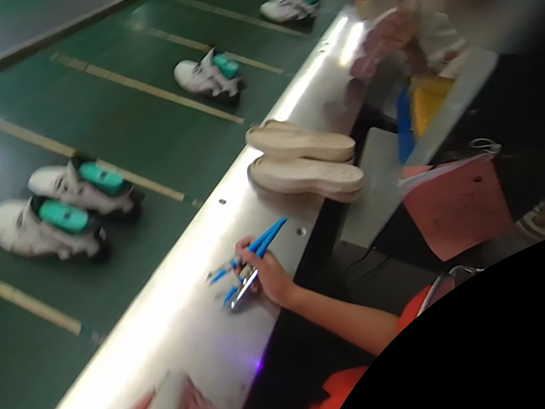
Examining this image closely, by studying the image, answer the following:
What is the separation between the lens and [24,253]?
559 millimetres

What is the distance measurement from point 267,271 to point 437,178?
11.71 inches

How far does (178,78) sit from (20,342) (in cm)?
74.9

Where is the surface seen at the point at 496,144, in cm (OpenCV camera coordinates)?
(28.9, -7.7, 39.7)

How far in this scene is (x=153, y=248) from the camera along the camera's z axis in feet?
2.069

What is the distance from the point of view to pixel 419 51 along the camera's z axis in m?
0.853

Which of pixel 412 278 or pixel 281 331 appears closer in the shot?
pixel 281 331

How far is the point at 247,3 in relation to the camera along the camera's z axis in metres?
1.539

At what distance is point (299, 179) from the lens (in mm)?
645

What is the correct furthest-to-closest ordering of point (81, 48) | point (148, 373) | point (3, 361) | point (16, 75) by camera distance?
point (81, 48) → point (16, 75) → point (3, 361) → point (148, 373)

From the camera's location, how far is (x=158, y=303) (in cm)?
53.5

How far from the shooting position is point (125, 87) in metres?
0.920

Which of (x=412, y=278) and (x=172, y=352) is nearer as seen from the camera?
(x=172, y=352)

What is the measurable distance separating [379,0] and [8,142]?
1048 millimetres

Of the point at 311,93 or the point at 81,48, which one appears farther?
the point at 81,48

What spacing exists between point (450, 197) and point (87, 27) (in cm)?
139.2

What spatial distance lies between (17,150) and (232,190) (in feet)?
1.780

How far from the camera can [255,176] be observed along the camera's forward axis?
67.6cm

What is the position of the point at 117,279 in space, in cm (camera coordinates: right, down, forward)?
(-29.2, 14.0, 58.1)

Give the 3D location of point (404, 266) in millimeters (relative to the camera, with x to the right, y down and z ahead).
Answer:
(292, 136, 684)

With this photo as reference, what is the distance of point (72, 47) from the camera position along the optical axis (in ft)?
3.882

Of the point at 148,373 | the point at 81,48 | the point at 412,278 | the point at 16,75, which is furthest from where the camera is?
the point at 81,48

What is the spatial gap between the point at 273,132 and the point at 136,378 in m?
0.552
